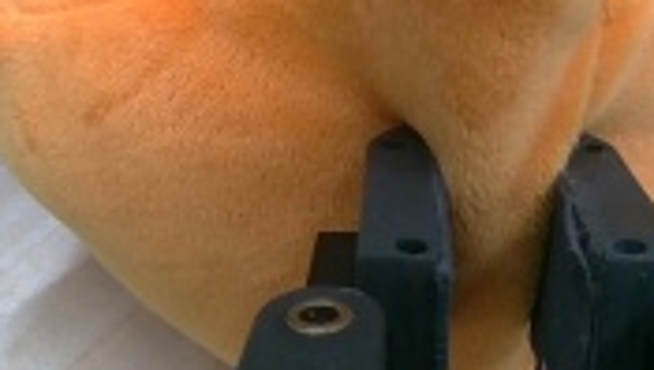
Between the surface at x=424, y=282 and the surface at x=308, y=121, the lens is nearest to the surface at x=424, y=282.
Between the surface at x=255, y=35 and the surface at x=625, y=256, the lens is nearest to the surface at x=625, y=256.
Between the surface at x=136, y=117 and the surface at x=323, y=282, the lens is nearest to the surface at x=323, y=282.
From the lens, the surface at x=110, y=16 is about 0.11 m away.
